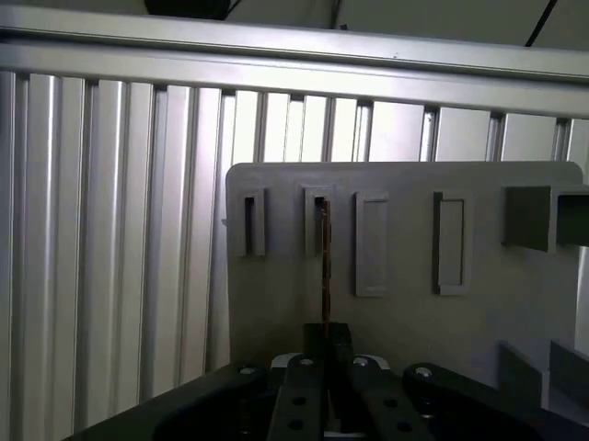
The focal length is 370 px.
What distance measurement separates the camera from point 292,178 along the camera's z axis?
0.666 ft

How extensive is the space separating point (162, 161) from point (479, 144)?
0.609ft

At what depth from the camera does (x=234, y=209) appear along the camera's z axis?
0.652 feet

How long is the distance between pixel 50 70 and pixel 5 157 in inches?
2.26

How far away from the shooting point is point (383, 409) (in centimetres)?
8.8

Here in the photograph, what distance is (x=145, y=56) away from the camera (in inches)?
8.20

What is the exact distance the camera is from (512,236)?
0.660 ft

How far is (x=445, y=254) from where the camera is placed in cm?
20.3

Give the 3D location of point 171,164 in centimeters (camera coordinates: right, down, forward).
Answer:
(-7.2, -3.5, 21.2)

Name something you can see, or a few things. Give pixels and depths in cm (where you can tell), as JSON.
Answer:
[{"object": "memory stick", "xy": [325, 257]}, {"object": "tray", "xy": [515, 303], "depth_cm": 21.2}]

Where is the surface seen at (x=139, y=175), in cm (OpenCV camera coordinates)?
(-9.1, -2.9, 21.2)

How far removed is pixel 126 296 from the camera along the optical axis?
0.217 m

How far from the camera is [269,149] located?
211mm

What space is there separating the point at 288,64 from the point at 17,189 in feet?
0.575

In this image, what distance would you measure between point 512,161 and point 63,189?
0.868 feet
